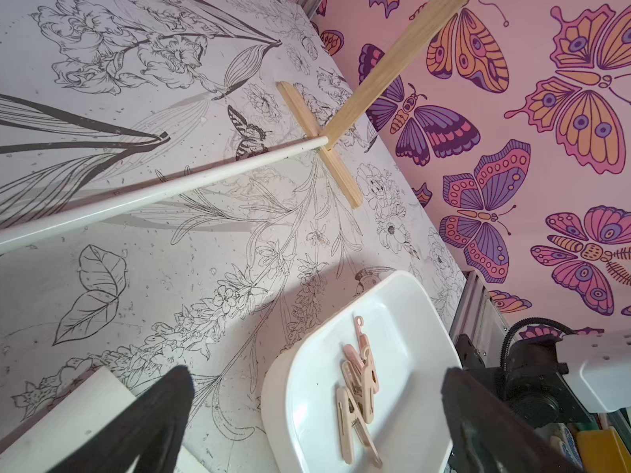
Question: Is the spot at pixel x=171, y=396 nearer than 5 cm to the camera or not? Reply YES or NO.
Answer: NO

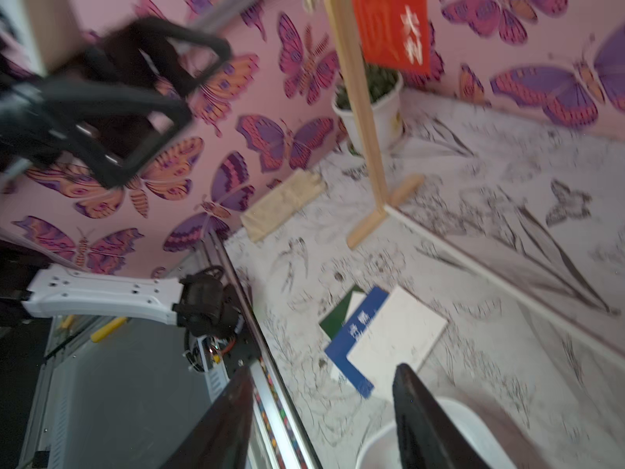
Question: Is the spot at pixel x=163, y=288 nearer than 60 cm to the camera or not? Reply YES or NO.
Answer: YES

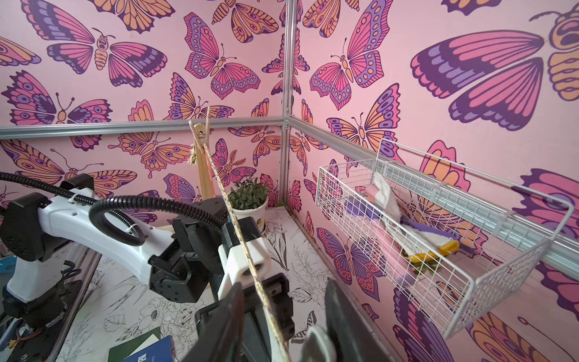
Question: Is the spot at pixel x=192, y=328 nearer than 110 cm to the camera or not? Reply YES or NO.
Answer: YES

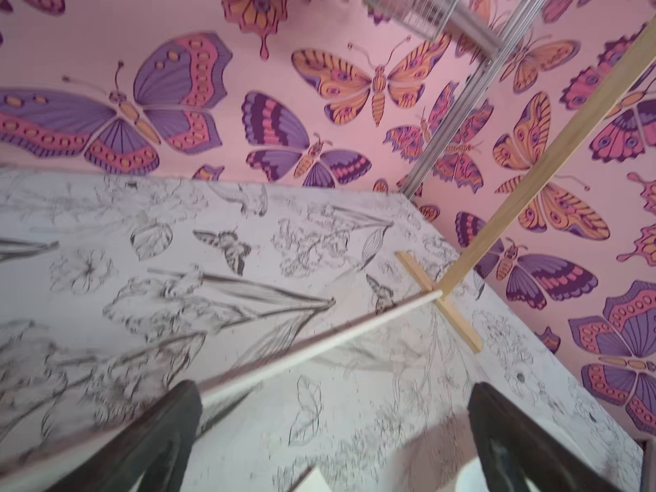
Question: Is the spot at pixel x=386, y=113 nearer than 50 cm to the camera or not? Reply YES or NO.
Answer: NO

